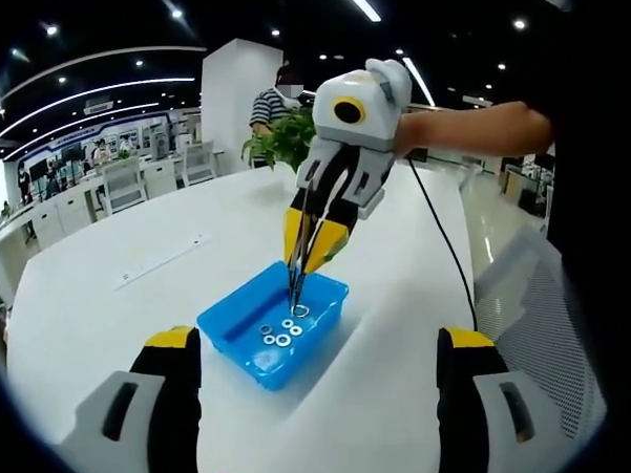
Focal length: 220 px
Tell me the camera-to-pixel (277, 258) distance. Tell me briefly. The distance between the lens and pixel (277, 258) is 441 millimeters.
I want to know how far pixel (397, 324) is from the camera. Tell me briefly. Pixel (397, 324) is at a depth of 289 millimeters.
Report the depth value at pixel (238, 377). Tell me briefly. The camera is separated from pixel (238, 377) by 211 millimeters.
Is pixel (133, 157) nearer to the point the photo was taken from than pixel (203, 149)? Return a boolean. True
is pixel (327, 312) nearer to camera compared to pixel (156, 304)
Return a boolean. True
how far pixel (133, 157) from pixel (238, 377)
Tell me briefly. Going straight from pixel (133, 157) to pixel (238, 377) covers 2494 millimeters.
